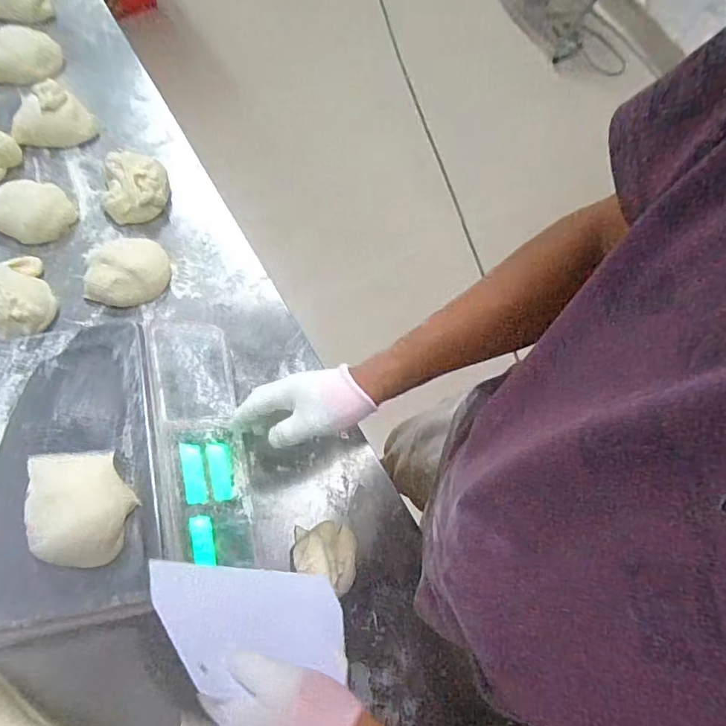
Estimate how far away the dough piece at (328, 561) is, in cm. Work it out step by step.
Opposite edges: (338, 521), (338, 596)
Actual size ≈ 9.0 cm
Apparent size = 596 - 521 = 75 px
Focal length ≈ 480 px
Depth = focal length · actual size / apparent size = 480 · 9.0 / 75 = 57.6 cm
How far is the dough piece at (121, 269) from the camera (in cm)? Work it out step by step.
Opposite edges: (83, 274), (172, 274)
Actual size ≈ 12.2 cm
Apparent size = 172 - 83 = 89 px
Depth = focal length · actual size / apparent size = 480 · 12.2 / 89 = 65.8 cm
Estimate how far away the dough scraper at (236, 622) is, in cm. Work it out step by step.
Opposite edges: (158, 617), (343, 618)
Actual size ≈ 16.5 cm
Apparent size = √((343 - 158)² + (618 - 617)²) = 185 px
Depth = focal length · actual size / apparent size = 480 · 16.5 / 185 = 42.8 cm
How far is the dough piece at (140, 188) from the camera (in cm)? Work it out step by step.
Opposite edges: (135, 151), (135, 225)
Actual size ≈ 10.8 cm
Apparent size = 225 - 151 = 74 px
Depth = focal length · actual size / apparent size = 480 · 10.8 / 74 = 70.1 cm
